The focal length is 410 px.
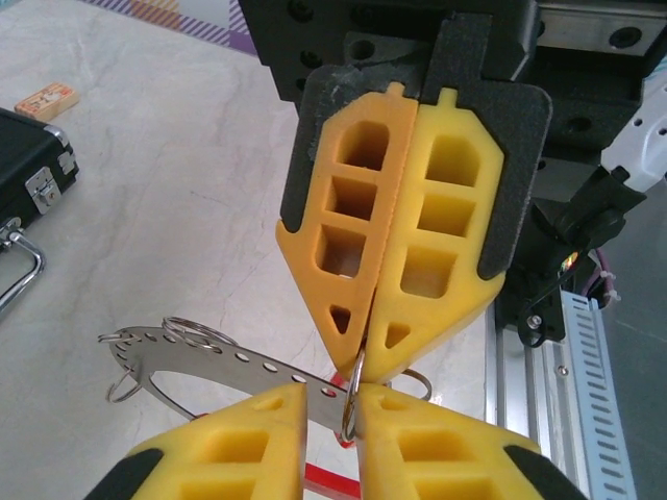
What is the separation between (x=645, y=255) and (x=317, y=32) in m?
0.580

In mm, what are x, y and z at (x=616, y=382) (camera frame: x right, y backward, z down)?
(282, -395, 128)

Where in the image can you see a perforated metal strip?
[215, 361]

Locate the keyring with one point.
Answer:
(355, 386)

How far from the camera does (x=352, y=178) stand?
8.8cm

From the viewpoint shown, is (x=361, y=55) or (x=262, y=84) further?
(x=262, y=84)

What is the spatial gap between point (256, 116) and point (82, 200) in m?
0.236

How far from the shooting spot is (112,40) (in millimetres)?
574

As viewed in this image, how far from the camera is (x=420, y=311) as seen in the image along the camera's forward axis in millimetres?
85

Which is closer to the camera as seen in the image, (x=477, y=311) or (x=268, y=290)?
(x=477, y=311)

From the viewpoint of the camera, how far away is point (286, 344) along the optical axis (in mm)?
356

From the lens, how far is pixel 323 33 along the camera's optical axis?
102 mm

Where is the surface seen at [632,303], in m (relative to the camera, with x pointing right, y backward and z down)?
(0.346, -0.460, 0.059)

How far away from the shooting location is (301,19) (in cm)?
10.0

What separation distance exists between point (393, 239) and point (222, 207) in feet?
1.214

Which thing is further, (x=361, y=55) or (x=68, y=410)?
(x=68, y=410)

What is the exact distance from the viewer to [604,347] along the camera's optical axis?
416 mm

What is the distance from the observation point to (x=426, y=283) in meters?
0.093

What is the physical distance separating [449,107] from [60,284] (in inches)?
14.64
